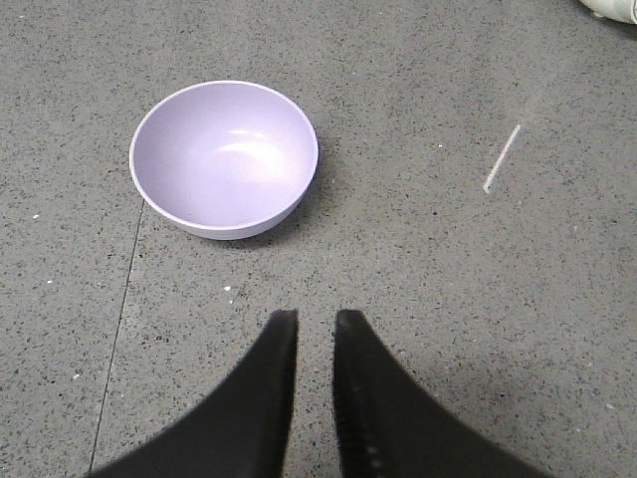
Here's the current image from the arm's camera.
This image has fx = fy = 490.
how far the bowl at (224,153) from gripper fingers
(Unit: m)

0.307 metres

